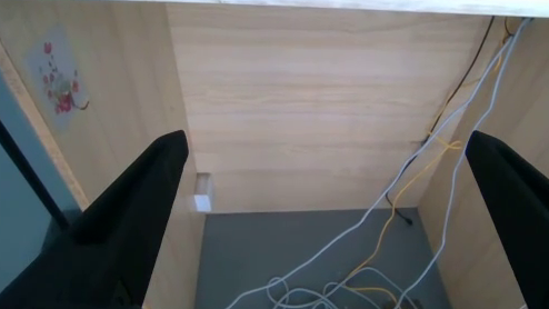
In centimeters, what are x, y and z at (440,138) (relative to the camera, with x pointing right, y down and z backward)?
(48.4, -4.5, -104.9)

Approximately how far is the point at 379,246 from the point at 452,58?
0.63 metres

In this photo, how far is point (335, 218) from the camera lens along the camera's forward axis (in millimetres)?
1258

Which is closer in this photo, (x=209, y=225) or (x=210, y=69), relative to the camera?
(x=210, y=69)

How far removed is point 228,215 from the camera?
49.95 inches

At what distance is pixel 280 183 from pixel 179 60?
0.50m

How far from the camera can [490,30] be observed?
0.81m

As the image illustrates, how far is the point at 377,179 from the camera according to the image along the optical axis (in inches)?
46.43

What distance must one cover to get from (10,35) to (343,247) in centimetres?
106.7

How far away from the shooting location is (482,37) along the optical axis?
83.1 centimetres

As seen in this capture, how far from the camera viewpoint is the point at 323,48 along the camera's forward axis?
0.84 meters

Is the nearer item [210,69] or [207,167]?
[210,69]

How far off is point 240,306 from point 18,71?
0.94m

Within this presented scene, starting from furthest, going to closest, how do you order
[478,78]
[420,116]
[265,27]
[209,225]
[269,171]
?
[209,225], [269,171], [420,116], [478,78], [265,27]

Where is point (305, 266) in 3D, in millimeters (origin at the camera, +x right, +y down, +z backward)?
(98, 350, -1156)

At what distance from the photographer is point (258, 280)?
1130 millimetres

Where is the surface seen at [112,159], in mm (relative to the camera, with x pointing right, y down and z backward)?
(-197, 7, -477)

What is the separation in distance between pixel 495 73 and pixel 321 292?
0.76m

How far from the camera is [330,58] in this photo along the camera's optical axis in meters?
0.86

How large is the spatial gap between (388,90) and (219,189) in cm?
58.1

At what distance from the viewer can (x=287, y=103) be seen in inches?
37.37

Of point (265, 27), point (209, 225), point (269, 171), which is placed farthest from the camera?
point (209, 225)

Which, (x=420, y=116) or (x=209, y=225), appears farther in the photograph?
(x=209, y=225)
